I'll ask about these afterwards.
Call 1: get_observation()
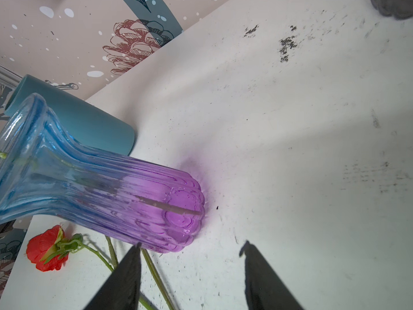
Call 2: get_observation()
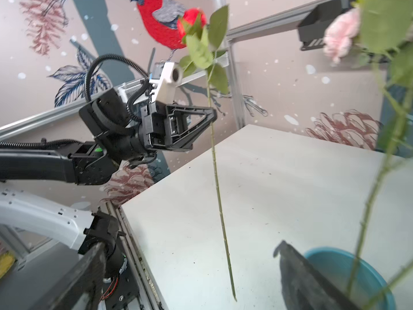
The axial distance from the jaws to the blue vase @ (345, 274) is 0.06 m.
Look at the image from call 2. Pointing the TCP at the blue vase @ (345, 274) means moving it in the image down.
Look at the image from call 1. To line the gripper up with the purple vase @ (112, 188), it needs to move 0.07 m left.
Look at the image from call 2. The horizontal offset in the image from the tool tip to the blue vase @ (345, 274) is 0.16 m right.
